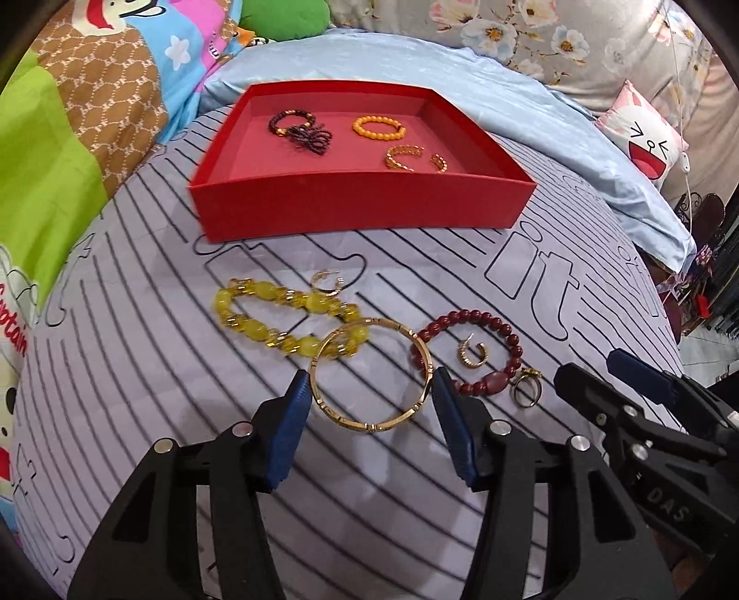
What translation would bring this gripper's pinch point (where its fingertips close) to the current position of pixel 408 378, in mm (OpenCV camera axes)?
(21, 6, 14)

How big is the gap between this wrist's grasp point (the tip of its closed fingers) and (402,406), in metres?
0.026

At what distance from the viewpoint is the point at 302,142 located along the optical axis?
25.3cm

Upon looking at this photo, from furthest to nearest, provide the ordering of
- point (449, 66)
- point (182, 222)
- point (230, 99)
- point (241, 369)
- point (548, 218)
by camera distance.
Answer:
1. point (449, 66)
2. point (230, 99)
3. point (548, 218)
4. point (182, 222)
5. point (241, 369)

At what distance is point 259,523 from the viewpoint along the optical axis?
46 millimetres

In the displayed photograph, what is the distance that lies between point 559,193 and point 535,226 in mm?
123

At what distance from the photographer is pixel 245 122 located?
0.839 ft

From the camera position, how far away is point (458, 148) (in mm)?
269

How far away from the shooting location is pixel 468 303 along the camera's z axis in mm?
174

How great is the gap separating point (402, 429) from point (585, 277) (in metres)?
0.219

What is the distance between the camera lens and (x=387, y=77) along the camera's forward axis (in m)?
0.352

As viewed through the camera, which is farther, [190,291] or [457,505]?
[190,291]

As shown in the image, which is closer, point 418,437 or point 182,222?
point 418,437

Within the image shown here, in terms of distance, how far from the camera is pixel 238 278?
0.532 ft

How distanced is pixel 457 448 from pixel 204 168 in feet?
0.676

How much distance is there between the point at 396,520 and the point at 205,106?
549 mm

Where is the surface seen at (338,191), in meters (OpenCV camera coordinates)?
(-0.018, -0.064, 0.159)

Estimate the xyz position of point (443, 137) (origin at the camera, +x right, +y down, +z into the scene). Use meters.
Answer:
(0.089, -0.195, 0.294)

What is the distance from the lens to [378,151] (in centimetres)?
26.1

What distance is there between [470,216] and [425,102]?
0.237m

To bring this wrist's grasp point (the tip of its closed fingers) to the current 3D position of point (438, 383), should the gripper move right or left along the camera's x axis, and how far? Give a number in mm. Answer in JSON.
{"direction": "right", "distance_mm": 28}

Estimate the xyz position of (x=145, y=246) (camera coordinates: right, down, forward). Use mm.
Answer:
(-170, -41, 164)

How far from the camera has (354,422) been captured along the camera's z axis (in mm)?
123

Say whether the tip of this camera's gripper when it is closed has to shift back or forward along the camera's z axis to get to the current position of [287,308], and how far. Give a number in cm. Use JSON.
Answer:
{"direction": "forward", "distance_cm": 2.7}

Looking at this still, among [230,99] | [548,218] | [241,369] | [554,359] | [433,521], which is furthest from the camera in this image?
[230,99]

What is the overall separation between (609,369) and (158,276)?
31.1 centimetres

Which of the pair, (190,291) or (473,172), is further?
(473,172)
